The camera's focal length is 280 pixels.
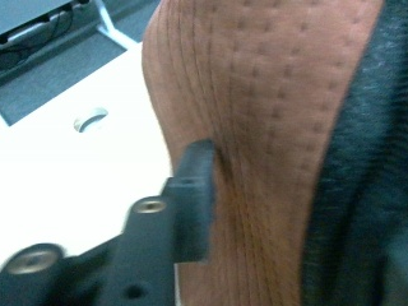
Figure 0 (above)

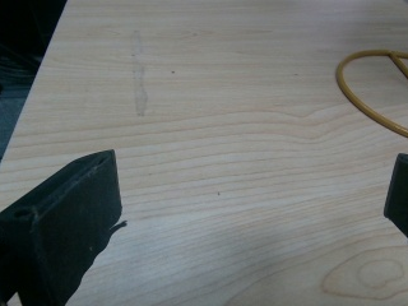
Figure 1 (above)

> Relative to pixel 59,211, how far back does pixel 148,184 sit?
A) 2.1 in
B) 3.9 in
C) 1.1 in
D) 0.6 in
B
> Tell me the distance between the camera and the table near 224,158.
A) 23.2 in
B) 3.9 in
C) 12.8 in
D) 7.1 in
D
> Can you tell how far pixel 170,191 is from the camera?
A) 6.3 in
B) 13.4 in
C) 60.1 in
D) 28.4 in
A
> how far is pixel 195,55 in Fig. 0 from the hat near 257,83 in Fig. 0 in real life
0.9 in
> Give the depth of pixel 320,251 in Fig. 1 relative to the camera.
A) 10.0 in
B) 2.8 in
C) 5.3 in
C
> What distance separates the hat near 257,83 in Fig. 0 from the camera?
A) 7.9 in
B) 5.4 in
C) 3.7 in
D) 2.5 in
C
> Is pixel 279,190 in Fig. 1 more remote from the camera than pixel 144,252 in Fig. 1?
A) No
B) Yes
B
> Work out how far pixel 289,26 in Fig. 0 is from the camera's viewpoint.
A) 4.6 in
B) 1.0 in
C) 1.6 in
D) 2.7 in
D
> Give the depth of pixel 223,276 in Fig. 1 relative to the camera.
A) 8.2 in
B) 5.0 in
B
